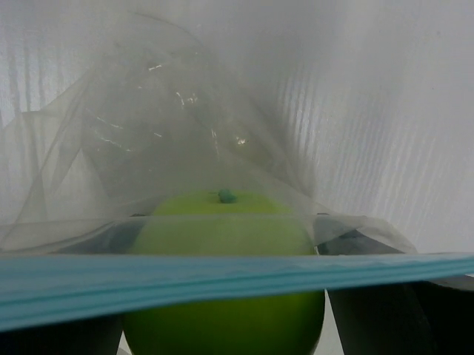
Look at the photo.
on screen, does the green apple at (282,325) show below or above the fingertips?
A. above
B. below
B
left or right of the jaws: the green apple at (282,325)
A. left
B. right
B
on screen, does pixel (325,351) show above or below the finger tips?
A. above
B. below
B
